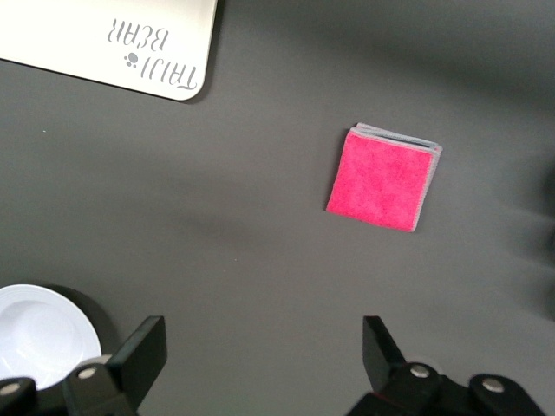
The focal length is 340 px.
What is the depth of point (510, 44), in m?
0.400
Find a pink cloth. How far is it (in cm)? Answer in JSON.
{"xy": [383, 181], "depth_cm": 43.9}
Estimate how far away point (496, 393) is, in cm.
9.1
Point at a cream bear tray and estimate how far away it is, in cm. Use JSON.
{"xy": [130, 43], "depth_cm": 44.7}
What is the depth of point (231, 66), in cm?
44.1
